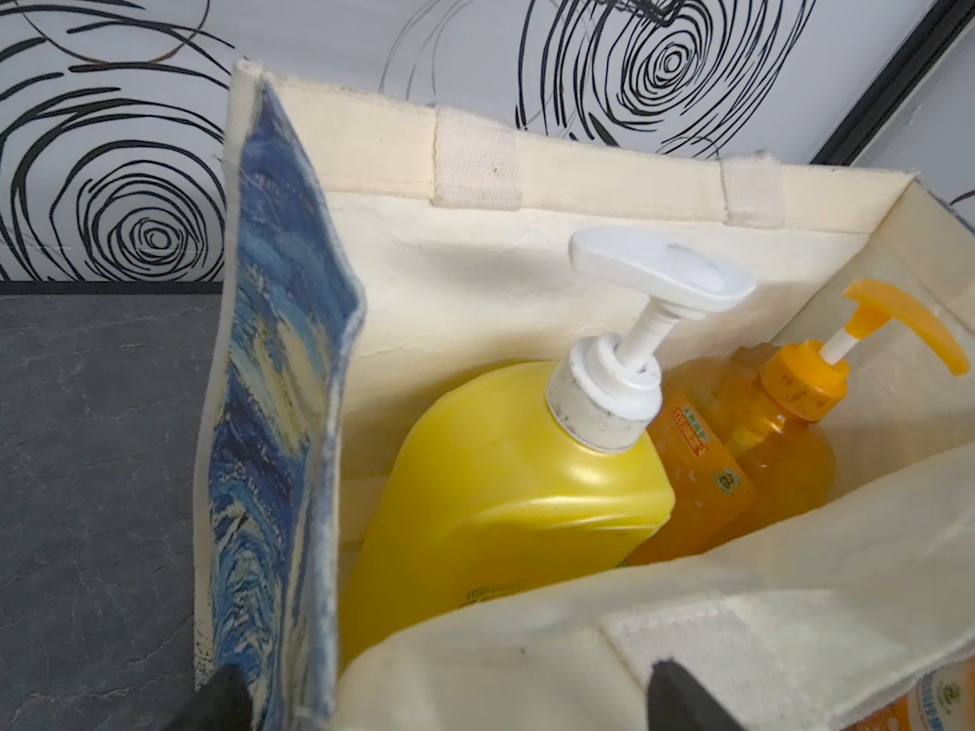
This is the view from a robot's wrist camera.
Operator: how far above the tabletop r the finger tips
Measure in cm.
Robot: 25.8
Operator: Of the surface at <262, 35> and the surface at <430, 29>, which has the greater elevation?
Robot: surface at <430, 29>
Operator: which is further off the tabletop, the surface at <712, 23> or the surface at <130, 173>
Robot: surface at <712, 23>
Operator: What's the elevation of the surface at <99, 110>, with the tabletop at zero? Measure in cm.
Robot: 11.5
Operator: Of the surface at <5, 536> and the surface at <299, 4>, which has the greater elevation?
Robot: surface at <299, 4>
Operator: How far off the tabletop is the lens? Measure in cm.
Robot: 35.6
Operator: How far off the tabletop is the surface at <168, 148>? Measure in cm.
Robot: 9.3
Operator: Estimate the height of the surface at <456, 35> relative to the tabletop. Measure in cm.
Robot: 21.4
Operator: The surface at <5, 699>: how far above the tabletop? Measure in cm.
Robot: 0.0
